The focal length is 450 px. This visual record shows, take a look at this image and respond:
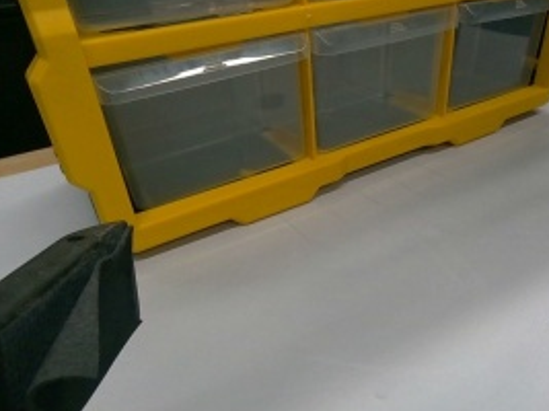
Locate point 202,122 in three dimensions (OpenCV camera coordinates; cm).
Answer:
(-4.0, -4.7, 25.6)

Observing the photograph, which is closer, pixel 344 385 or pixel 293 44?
pixel 344 385

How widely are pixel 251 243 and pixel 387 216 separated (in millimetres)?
88

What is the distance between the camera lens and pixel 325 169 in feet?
0.982

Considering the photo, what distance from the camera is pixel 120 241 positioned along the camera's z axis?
9.1cm

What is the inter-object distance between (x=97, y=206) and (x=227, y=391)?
11.8cm

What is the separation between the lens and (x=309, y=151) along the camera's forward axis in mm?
298

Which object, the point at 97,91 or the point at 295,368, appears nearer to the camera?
the point at 295,368

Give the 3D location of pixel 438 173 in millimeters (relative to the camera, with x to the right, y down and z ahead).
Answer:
(121, -24, 322)

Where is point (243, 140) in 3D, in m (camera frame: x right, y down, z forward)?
(-0.018, -0.039, 0.275)

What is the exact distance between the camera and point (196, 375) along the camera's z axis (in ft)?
0.628

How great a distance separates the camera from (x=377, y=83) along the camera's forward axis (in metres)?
0.305

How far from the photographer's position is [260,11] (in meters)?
0.242

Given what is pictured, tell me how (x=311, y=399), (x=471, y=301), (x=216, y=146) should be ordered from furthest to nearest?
(x=216, y=146), (x=471, y=301), (x=311, y=399)

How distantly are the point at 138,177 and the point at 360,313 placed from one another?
0.140 metres

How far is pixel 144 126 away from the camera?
0.791 feet

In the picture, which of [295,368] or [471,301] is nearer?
[295,368]

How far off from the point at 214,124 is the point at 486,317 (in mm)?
176

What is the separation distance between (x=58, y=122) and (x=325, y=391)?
0.546ft

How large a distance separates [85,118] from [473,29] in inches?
10.88

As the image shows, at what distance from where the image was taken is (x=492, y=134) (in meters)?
0.371

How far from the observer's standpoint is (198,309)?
22.6 centimetres

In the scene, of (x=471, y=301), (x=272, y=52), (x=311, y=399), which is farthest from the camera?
(x=272, y=52)
